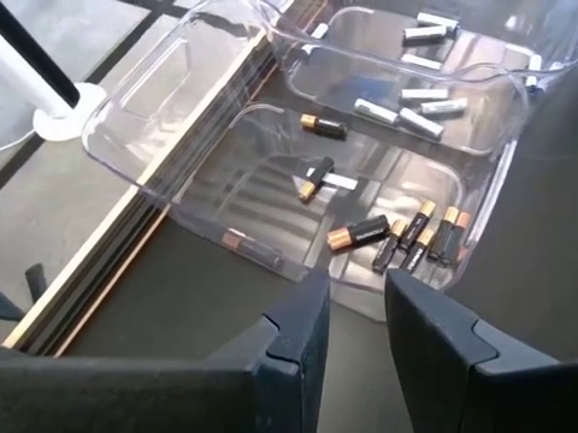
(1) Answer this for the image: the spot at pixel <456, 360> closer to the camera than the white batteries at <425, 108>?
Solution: Yes
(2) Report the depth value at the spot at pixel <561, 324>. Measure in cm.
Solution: 25.7cm
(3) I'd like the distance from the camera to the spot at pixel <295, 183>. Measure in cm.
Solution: 34.6cm
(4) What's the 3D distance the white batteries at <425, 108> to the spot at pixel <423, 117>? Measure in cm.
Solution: 0.8cm
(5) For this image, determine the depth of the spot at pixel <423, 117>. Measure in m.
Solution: 0.347m
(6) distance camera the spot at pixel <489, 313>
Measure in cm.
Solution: 27.0cm
